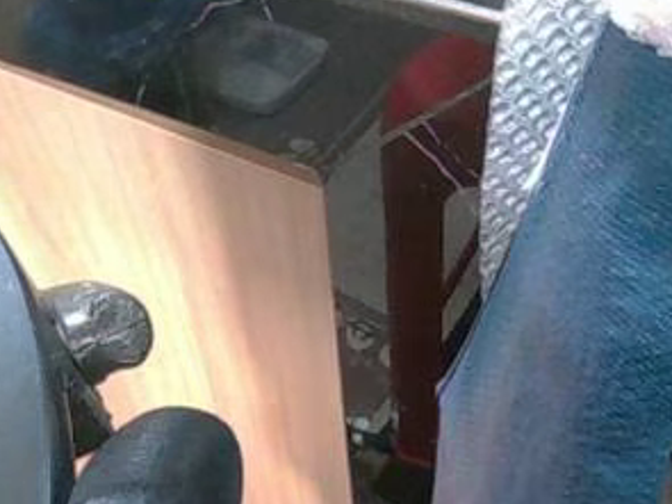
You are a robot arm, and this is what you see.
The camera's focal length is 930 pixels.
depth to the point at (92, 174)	536 millimeters
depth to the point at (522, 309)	285 millimeters
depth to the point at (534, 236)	271 millimeters
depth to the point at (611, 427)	256 millimeters
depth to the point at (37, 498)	111 millimeters
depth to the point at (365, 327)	508 millimeters
